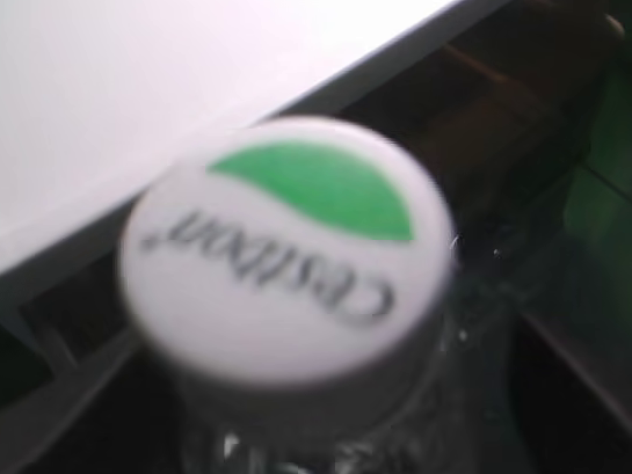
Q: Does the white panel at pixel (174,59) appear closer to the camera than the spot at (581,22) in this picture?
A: Yes
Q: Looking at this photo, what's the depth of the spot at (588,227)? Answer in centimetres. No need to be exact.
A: About 48 centimetres
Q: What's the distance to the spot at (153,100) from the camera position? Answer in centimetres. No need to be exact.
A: About 20 centimetres
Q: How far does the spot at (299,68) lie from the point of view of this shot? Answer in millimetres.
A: About 198 millimetres
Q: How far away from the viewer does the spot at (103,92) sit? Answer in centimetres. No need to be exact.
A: About 21 centimetres
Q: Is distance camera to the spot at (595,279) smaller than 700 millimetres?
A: Yes
